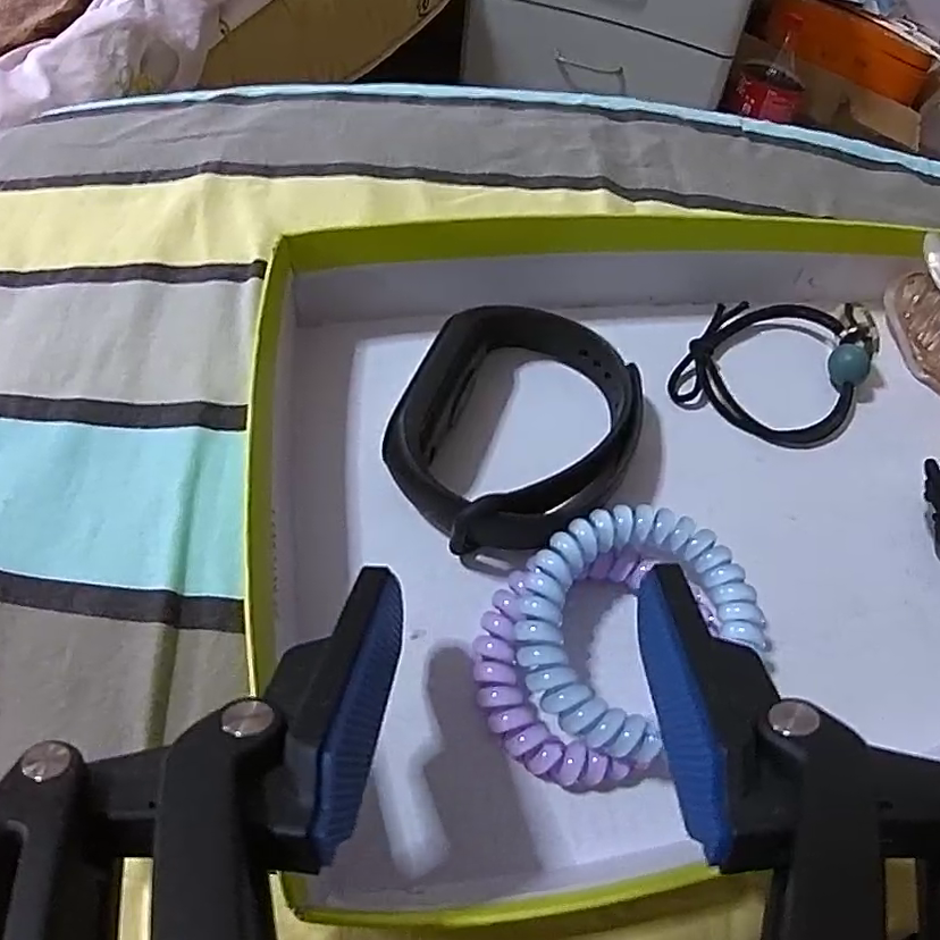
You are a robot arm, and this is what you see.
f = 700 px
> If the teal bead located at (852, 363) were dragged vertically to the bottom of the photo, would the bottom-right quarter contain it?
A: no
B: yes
B: yes
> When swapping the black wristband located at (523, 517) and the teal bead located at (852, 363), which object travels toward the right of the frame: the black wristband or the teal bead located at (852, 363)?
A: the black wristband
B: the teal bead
A: the black wristband
